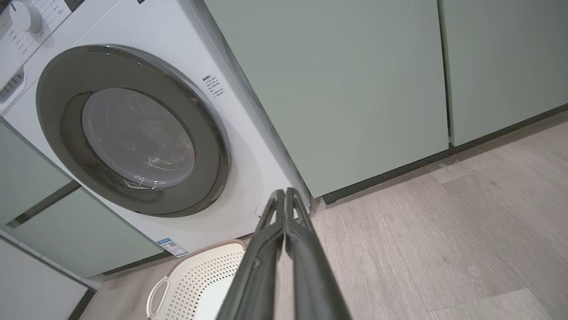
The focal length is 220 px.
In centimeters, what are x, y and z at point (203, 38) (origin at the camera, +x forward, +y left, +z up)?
(44.0, 16.7, 25.6)

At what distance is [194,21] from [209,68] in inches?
3.60

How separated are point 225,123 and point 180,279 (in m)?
0.503

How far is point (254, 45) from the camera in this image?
17.74 inches

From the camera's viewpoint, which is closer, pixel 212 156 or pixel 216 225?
pixel 212 156

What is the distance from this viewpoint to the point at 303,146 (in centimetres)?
58.5

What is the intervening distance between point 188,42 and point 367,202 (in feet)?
2.133

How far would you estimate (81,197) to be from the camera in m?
0.695

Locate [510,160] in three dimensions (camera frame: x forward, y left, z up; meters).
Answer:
(0.567, -0.624, 0.003)

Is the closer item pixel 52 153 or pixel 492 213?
pixel 492 213

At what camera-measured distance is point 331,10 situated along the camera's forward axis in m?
0.419

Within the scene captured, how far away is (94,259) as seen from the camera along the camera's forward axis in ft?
2.977

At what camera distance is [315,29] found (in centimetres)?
43.7

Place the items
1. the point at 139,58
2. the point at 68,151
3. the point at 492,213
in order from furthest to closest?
the point at 68,151 > the point at 492,213 > the point at 139,58

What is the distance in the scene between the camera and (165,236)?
802 mm

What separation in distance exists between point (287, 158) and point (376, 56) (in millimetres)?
343

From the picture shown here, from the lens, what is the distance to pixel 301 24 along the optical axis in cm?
43.1

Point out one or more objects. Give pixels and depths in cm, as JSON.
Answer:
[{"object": "door", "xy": [213, 151], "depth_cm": 55.0}]
